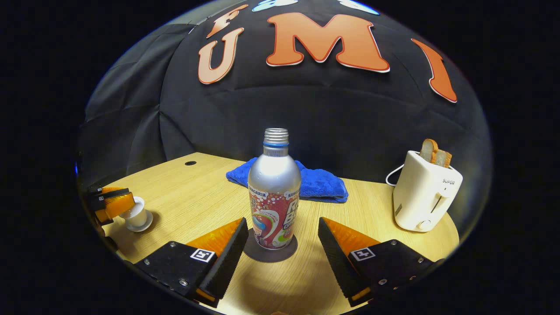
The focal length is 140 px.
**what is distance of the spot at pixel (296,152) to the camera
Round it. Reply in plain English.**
Approximately 18 in.

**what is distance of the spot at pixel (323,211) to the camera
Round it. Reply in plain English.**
Approximately 11 in.

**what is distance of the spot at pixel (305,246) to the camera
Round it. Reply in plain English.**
Approximately 7 in.

